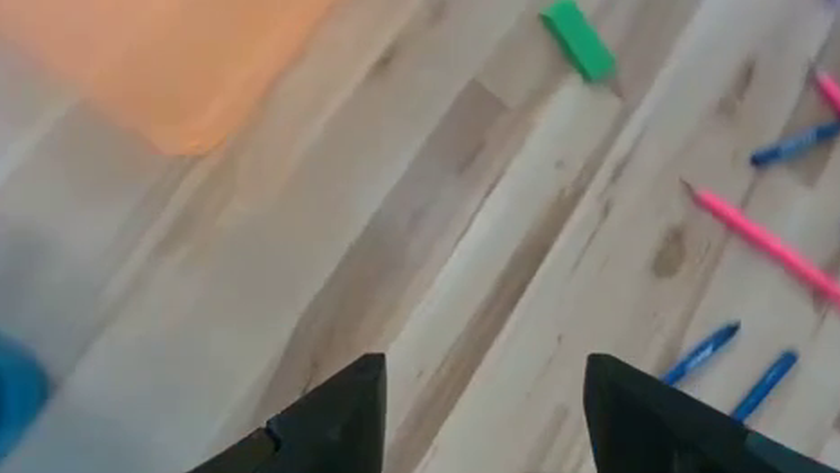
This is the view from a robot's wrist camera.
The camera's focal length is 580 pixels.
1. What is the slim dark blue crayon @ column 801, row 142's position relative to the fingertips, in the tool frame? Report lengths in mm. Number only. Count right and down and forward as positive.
[+219, -13, +284]
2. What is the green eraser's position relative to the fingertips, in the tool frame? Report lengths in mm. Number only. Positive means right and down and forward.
[+58, -83, +262]
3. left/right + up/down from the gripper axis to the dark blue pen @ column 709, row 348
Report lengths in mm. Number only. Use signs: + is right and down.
[+145, +96]
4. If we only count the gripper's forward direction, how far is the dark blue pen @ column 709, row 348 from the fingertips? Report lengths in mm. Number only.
210
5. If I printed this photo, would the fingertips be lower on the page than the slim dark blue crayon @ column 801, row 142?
yes
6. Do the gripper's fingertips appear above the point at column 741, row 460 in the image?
yes
